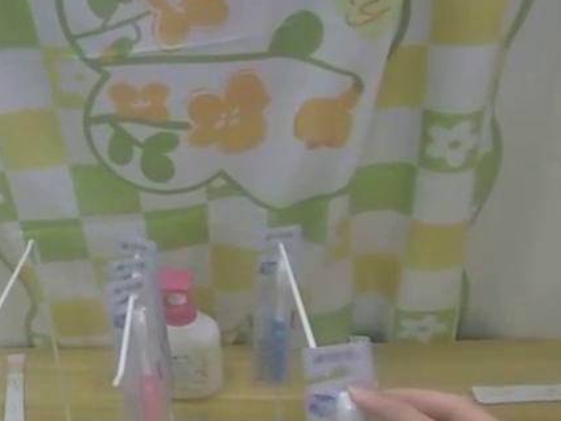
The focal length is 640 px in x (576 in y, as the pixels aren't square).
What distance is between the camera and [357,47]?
2.031 feet

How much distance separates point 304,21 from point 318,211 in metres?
0.221

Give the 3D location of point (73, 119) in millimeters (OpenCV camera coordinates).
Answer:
(-211, -106, 639)

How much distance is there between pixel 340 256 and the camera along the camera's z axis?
80.5cm

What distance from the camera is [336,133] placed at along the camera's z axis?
669 mm

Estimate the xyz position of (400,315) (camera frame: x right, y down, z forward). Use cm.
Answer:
(14.5, 14.6, 85.1)

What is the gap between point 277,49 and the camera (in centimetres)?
63.2

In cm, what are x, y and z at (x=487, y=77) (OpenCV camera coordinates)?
(18.9, -13.9, 69.3)

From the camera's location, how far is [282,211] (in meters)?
0.727

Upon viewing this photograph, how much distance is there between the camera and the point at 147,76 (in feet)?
2.037

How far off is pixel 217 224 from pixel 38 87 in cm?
26.7

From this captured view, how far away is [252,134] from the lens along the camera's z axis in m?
0.672

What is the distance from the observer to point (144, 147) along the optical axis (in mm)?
662

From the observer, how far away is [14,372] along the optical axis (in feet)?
2.568

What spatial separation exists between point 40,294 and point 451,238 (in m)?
0.489
